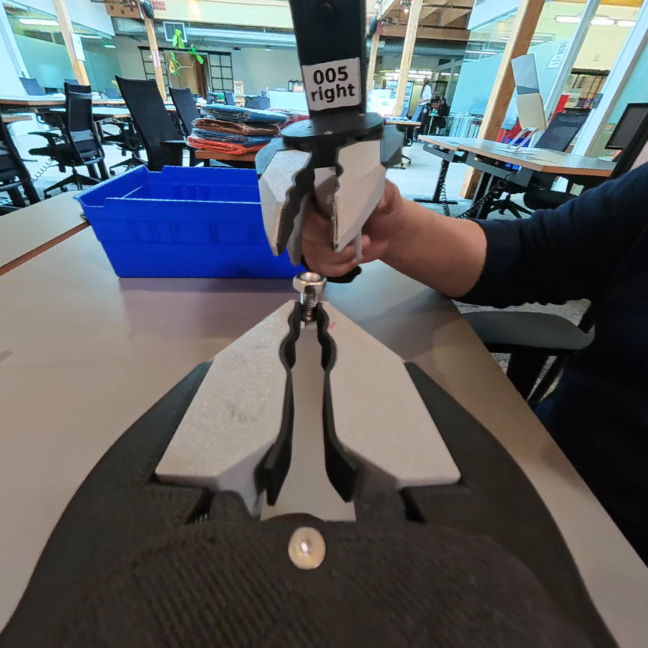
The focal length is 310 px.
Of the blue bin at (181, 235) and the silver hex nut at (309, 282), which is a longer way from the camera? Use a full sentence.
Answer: From the camera's viewpoint, the farther of the blue bin at (181, 235) and the silver hex nut at (309, 282) is the blue bin.
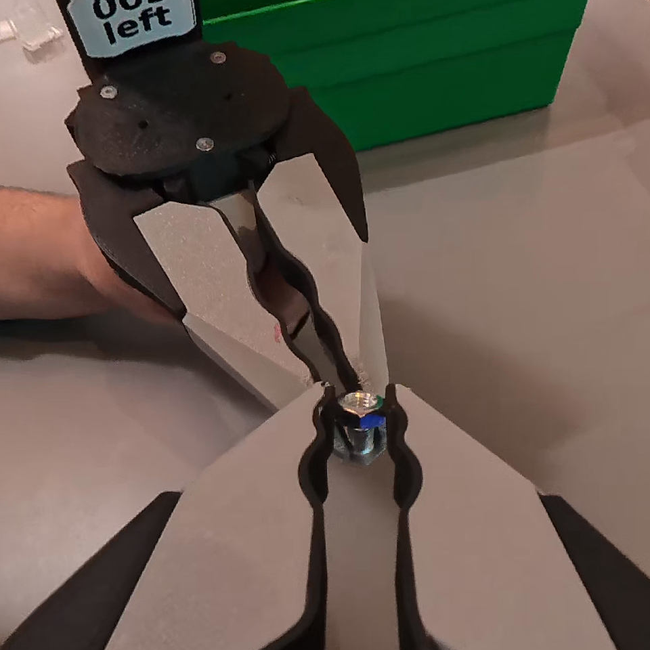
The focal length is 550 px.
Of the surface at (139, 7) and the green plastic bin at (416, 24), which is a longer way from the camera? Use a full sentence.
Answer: From the camera's viewpoint, the farther of the surface at (139, 7) and the green plastic bin at (416, 24) is the green plastic bin at (416, 24).
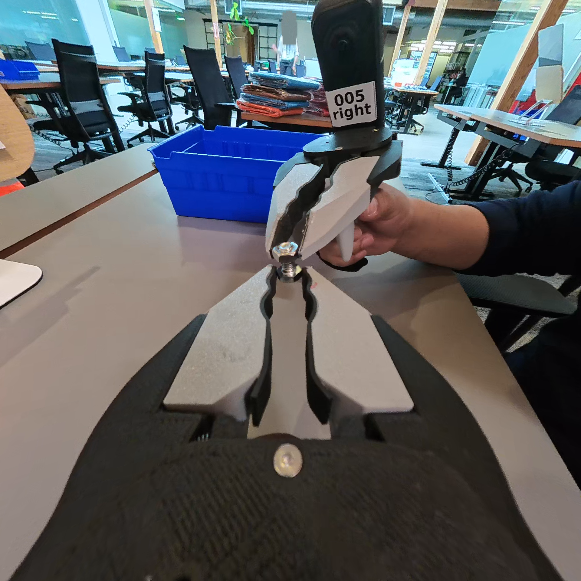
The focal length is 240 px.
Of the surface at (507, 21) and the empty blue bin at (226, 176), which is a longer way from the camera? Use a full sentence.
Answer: From the camera's viewpoint, the farther of the surface at (507, 21) and the empty blue bin at (226, 176) is the surface at (507, 21).
